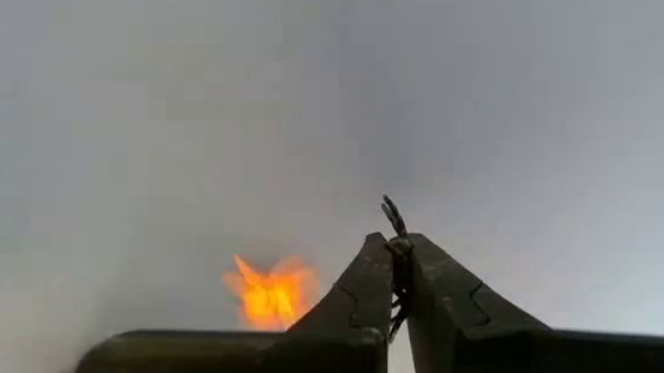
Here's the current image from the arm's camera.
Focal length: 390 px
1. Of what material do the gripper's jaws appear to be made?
The gripper's jaws appear to be made of a rigid material, such as hard plastic.
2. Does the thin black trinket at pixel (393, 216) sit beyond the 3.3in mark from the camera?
Yes.
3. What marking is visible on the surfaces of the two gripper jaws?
Each jaw bears a thin, dark, bent line resembling a seam.
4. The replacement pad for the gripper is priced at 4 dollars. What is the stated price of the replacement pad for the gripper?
The stated price of the replacement pad is 4 dollars.
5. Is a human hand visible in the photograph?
No, none is visible.
